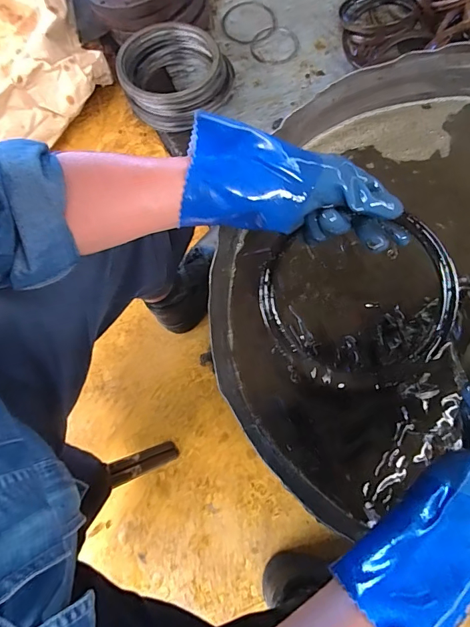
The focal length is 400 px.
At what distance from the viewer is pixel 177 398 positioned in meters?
0.793

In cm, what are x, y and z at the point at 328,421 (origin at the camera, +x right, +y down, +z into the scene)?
(10.8, 12.0, 46.3)

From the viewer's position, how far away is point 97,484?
58.4cm

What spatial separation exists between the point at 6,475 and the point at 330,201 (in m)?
0.303

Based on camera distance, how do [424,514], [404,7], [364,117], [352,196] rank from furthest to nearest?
[404,7]
[364,117]
[352,196]
[424,514]

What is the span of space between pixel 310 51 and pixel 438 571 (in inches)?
38.81

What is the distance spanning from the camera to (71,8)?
2.993 feet

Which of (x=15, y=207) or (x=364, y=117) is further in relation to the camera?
(x=364, y=117)

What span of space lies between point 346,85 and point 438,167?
0.531 ft

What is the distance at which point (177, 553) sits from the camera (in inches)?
29.51

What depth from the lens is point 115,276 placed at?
431 millimetres

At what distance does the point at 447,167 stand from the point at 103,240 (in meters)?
0.430

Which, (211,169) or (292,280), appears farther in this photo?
(292,280)

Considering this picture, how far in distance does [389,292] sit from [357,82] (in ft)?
0.842

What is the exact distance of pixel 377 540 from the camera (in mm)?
305

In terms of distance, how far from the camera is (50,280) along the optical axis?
0.373 metres

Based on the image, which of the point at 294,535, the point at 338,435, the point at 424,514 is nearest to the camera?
the point at 424,514

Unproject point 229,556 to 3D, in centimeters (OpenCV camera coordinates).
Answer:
(-0.3, 40.3, 72.9)

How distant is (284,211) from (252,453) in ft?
1.693

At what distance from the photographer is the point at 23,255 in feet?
1.058

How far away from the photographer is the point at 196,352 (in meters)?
0.804

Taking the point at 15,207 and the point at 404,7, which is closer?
the point at 15,207

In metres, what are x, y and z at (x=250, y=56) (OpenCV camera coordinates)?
(0.036, -0.598, 0.883)
